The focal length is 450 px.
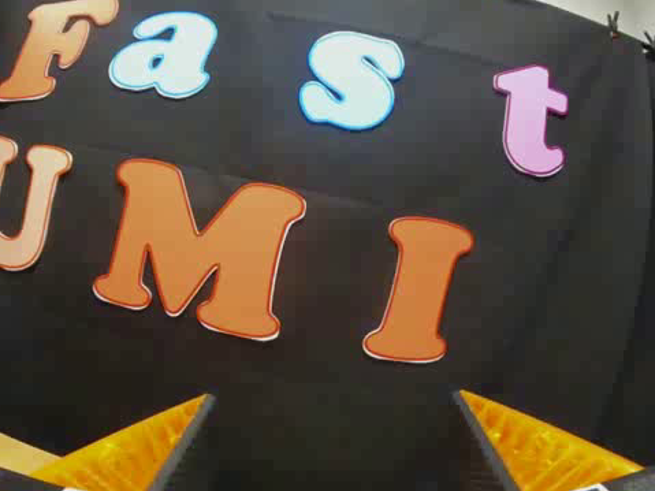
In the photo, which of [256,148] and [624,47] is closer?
[256,148]

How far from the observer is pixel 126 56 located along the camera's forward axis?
0.775 meters

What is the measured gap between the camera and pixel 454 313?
81.6 cm

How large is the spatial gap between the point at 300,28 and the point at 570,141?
2.141 feet

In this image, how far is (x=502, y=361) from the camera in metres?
0.824

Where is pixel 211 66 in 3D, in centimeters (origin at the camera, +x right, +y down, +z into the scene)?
(-23.1, -39.8, 79.2)

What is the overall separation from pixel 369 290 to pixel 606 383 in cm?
63.7

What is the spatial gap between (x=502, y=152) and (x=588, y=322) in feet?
1.525

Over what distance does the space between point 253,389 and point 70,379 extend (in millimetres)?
373

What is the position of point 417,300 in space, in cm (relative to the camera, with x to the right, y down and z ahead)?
(16.5, 11.7, 80.8)

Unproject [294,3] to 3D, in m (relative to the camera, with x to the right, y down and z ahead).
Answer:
(-0.074, -0.582, 0.815)

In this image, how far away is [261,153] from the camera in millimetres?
792

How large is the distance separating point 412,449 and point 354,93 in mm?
813

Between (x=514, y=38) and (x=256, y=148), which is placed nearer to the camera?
(x=256, y=148)

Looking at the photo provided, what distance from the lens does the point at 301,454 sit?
0.781 meters

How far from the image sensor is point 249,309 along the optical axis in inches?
30.61

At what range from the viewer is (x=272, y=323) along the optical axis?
0.781 m

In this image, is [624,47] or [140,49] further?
[624,47]

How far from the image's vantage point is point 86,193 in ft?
2.498

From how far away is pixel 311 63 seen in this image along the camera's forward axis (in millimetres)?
811

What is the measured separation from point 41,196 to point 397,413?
0.843 metres
